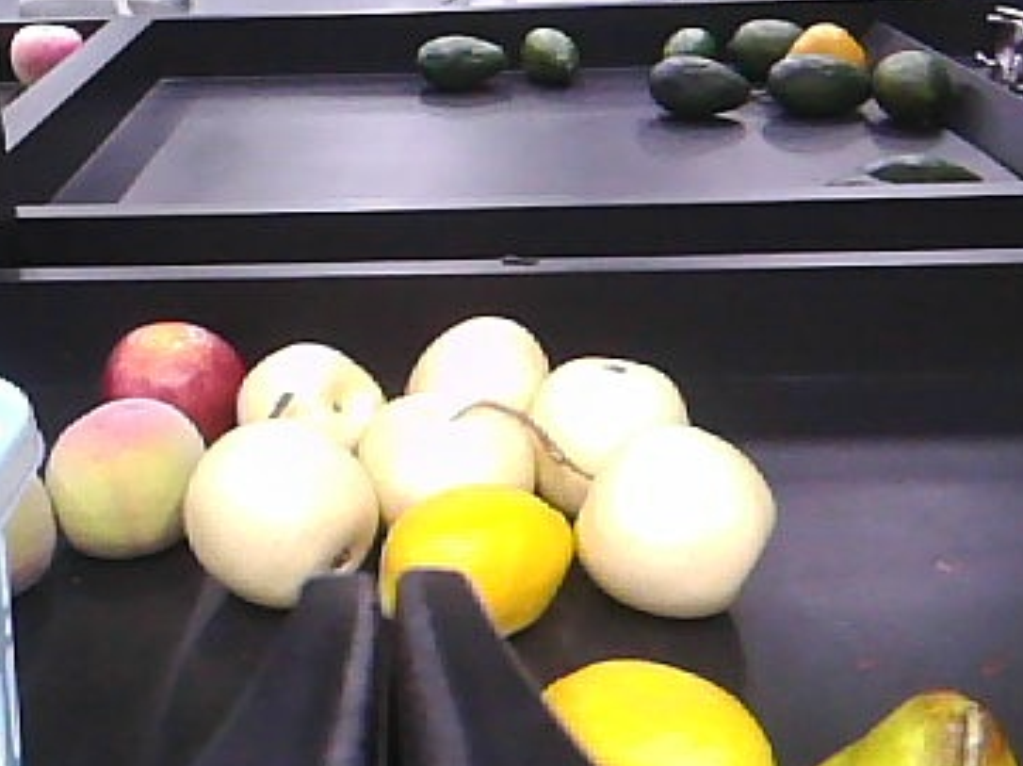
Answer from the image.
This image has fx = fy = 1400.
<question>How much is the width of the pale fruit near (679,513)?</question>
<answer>My estimate is 7.3 centimetres.</answer>
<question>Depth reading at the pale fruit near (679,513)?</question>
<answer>Roughly 57.1 centimetres.</answer>
